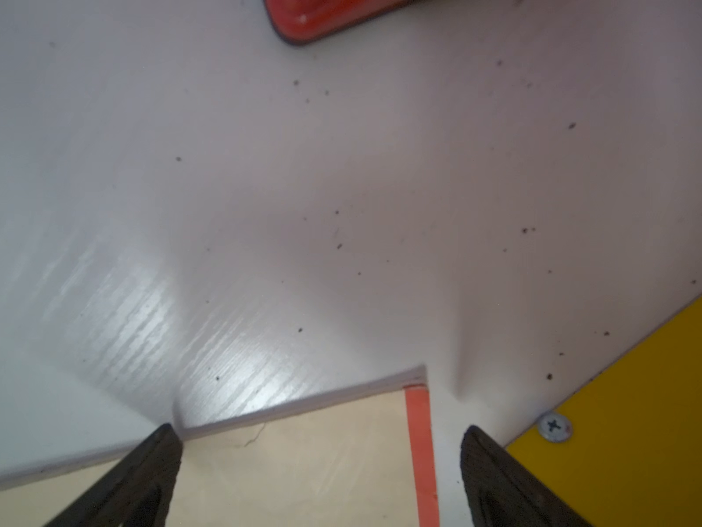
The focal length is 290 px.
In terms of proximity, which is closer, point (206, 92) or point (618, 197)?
point (206, 92)

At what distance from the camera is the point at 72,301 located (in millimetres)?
67

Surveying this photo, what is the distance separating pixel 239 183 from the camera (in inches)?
2.69

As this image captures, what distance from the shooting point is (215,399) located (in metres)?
0.08

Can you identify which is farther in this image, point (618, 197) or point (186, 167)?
point (618, 197)

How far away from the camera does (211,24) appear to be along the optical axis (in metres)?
0.06

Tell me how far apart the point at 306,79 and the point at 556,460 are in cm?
13.8

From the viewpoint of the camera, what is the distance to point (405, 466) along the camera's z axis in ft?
0.34

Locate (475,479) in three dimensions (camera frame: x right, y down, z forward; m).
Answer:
(0.035, 0.058, 0.088)

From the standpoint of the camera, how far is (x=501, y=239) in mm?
87

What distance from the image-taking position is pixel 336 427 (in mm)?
92

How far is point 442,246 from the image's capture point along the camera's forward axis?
84mm

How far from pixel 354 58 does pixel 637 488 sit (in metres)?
0.14

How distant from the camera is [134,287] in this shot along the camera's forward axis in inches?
2.72

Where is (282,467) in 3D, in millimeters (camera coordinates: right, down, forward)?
(-23, 62, 93)

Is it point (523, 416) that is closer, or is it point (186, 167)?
point (186, 167)

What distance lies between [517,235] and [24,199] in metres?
0.12

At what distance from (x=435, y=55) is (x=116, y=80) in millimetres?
69

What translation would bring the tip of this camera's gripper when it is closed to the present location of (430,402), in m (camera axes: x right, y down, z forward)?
(0.035, -0.011, 0.003)

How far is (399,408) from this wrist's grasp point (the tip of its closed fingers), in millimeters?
27

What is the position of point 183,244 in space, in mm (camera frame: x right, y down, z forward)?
(-42, -4, 69)

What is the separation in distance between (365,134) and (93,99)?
59 mm

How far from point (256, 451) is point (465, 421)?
0.225 ft

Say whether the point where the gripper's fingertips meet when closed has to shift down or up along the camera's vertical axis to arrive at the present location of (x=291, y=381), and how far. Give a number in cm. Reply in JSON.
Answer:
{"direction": "up", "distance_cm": 2.0}

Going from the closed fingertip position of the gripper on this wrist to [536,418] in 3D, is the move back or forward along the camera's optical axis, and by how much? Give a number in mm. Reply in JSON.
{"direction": "forward", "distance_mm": 18}
